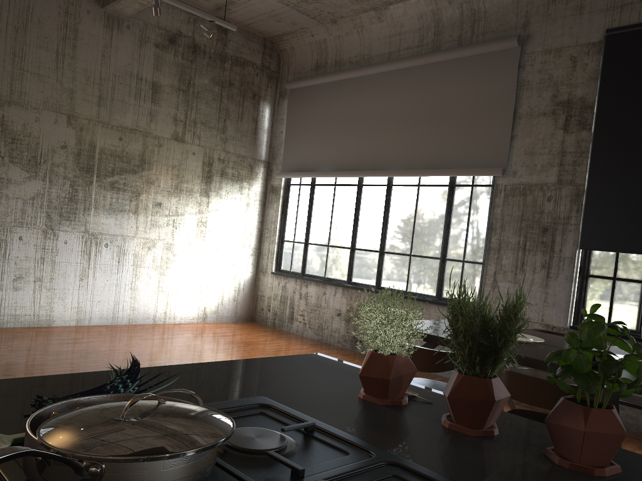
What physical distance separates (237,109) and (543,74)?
17.2 ft

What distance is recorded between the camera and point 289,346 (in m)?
8.54

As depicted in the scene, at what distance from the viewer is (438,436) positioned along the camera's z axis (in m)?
1.14

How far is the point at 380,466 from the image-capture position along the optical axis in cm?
94

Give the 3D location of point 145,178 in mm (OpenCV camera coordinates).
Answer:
(-2779, -1274, 8813)

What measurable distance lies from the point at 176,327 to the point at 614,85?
700 centimetres

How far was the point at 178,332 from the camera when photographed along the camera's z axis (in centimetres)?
861

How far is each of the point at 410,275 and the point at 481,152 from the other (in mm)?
2034

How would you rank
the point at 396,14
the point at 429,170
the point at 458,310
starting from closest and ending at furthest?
the point at 458,310, the point at 429,170, the point at 396,14

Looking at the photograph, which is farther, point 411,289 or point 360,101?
point 360,101

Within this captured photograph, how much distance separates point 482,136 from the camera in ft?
24.0

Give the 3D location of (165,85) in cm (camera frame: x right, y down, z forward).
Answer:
(-248, -277, 889)

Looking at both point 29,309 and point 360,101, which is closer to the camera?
point 29,309

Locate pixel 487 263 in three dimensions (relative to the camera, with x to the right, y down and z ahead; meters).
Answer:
(2.16, 0.07, 7.21)

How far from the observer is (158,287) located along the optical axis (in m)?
9.15

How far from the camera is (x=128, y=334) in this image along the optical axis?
318 inches

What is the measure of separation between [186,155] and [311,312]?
3.38 m

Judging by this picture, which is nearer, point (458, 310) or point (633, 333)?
point (458, 310)

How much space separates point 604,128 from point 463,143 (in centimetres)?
179

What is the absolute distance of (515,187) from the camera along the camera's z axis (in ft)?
23.0

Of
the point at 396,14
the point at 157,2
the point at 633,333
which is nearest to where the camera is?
the point at 633,333

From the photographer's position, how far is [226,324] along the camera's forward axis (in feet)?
32.4

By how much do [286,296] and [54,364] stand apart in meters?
4.59
